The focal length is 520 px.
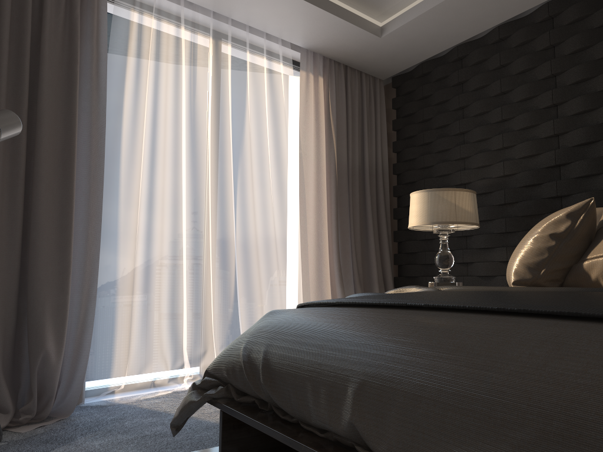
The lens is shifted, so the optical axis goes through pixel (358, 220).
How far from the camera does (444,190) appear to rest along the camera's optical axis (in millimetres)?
3207

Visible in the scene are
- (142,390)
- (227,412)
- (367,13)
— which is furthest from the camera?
(367,13)

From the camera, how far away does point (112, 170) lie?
9.88 feet

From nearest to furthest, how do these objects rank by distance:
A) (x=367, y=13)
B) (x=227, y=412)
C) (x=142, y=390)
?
(x=227, y=412) < (x=142, y=390) < (x=367, y=13)

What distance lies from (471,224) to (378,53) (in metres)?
1.78

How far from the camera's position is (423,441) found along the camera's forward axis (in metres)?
1.04

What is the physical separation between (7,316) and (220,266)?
1277 millimetres

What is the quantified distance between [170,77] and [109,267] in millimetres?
1255

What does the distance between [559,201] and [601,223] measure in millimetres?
1228

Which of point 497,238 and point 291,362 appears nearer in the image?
point 291,362

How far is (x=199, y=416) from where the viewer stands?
258cm

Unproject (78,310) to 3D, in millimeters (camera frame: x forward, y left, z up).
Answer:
(2701, 1463, -467)

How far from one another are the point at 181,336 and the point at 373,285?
64.3 inches

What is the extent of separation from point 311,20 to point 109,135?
5.22 feet

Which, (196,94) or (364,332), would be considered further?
(196,94)

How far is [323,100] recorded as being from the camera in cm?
419

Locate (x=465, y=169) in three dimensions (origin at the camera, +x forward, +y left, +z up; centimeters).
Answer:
(396, -82, 39)

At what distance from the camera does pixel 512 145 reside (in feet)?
11.8

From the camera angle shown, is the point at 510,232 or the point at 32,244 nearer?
the point at 32,244

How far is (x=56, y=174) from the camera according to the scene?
270 centimetres

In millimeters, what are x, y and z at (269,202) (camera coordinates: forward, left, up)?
(3765, 643, 132)

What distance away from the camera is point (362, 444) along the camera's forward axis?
1.23 meters

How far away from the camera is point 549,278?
205 centimetres
